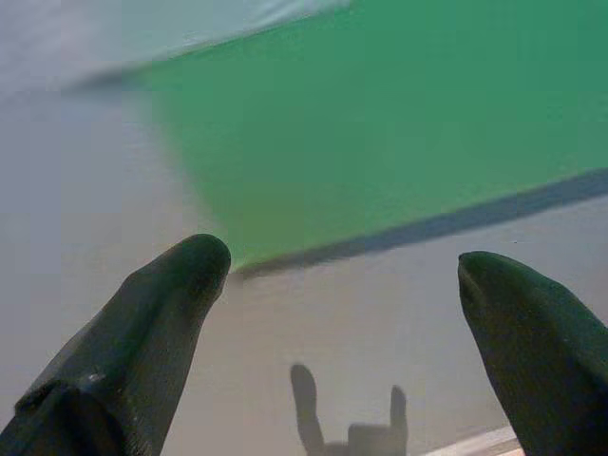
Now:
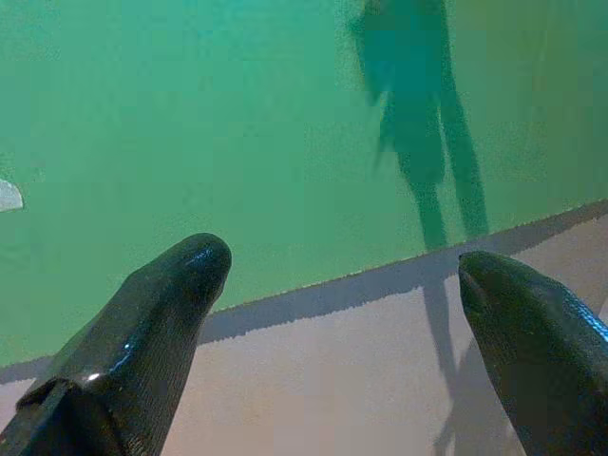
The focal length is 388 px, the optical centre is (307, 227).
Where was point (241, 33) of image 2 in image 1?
out of view
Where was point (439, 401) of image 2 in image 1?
out of view
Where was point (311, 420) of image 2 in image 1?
hidden
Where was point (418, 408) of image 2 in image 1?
out of view
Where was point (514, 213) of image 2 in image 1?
out of view
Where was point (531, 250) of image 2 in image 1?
out of view
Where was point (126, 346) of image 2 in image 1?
on the gripper
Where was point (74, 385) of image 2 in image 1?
on the gripper
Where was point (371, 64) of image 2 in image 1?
out of view
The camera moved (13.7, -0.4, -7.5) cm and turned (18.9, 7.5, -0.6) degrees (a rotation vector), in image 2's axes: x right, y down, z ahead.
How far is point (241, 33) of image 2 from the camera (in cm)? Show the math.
Match in image 1: out of view, so can't triangulate
Estimated depth ≈ 20.1 cm
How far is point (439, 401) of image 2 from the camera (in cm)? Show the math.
Match in image 1: out of view, so can't triangulate
Estimated depth ≈ 44.7 cm
